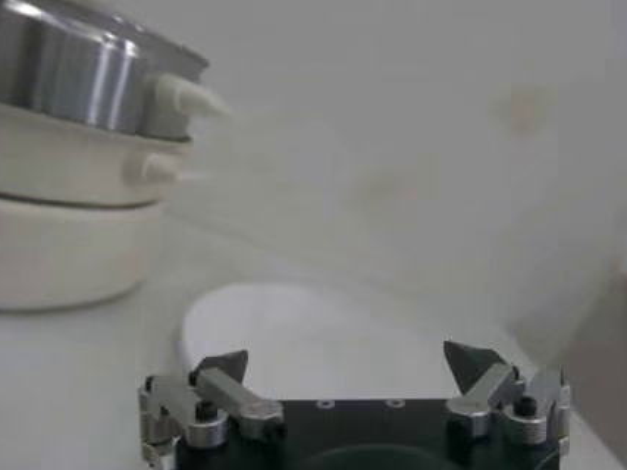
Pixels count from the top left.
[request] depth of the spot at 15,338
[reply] 13.3 in
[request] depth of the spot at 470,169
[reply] 28.4 in
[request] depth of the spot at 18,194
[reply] 13.1 in
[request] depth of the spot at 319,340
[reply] 18.9 in
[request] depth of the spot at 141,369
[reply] 13.8 in
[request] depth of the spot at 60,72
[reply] 12.4 in
